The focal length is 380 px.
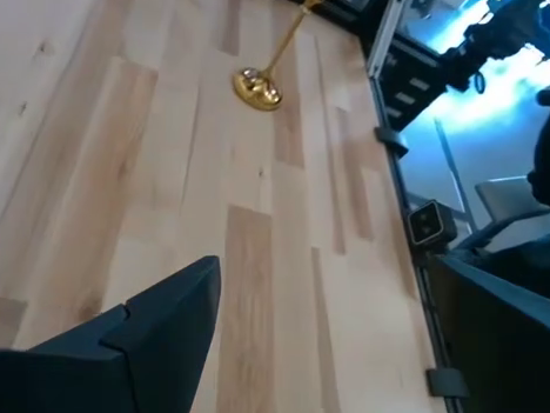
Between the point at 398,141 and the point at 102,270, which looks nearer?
the point at 102,270

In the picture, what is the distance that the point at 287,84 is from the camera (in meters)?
0.537

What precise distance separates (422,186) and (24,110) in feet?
7.061

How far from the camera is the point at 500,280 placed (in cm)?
8.4

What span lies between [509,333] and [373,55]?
2.237ft

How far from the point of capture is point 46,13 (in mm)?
402

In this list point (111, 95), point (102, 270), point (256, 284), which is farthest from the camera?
point (111, 95)

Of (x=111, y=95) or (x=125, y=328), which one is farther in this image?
(x=111, y=95)

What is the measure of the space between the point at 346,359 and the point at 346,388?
26 millimetres

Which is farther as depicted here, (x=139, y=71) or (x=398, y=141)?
(x=398, y=141)

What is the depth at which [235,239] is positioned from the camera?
0.363m

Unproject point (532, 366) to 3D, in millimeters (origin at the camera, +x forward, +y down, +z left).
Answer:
(65, 28, -46)

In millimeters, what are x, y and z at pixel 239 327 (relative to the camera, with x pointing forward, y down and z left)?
(319, 101, 30)

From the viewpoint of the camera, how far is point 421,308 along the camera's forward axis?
1.401ft

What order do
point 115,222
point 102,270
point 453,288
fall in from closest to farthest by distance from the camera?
point 453,288 < point 102,270 < point 115,222

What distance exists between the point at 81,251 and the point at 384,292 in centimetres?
30.0

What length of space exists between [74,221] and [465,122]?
3165 millimetres

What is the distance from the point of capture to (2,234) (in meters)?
0.276

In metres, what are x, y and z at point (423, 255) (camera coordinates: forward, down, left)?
(0.465, 0.062, -0.185)

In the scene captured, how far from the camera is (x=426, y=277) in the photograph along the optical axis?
0.457 m

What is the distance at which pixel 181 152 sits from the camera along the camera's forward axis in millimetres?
387

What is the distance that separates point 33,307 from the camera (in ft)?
0.857

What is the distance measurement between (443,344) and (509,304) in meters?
0.396
